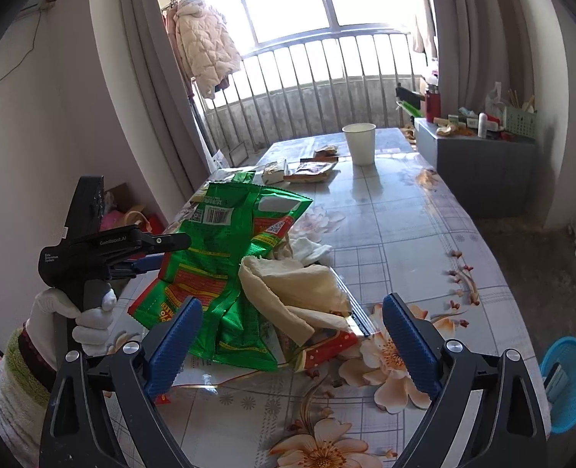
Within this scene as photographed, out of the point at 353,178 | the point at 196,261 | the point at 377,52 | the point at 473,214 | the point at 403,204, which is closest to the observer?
the point at 196,261

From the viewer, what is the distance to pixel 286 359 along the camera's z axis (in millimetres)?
188

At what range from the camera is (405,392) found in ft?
0.443

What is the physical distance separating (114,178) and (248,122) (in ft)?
4.902

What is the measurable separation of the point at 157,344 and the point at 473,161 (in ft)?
3.504

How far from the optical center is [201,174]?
132.4 centimetres

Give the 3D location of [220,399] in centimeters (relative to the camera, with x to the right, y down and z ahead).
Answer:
(-6.1, 14.8, 16.7)

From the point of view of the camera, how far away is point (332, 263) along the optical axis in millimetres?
270

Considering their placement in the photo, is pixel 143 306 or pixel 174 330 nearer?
pixel 174 330

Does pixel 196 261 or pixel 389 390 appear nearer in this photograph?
pixel 389 390

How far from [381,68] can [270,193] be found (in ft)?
6.723

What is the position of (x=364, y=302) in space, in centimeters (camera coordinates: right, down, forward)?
(7.5, 6.7, 21.7)

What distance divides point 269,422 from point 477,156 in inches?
41.35

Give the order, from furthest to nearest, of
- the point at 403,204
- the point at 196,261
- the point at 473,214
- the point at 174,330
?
the point at 473,214 → the point at 403,204 → the point at 196,261 → the point at 174,330

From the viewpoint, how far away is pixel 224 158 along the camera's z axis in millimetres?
1660

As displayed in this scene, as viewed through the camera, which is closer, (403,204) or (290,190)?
(403,204)

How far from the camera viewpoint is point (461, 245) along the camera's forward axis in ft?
0.752

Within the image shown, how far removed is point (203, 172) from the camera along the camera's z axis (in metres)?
1.314

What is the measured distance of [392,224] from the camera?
29.5cm

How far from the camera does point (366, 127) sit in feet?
1.552

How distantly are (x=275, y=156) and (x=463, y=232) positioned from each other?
2.167 ft

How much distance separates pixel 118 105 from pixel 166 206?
2.174ft

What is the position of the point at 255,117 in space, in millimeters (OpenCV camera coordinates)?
(-333, -1165, 2139)
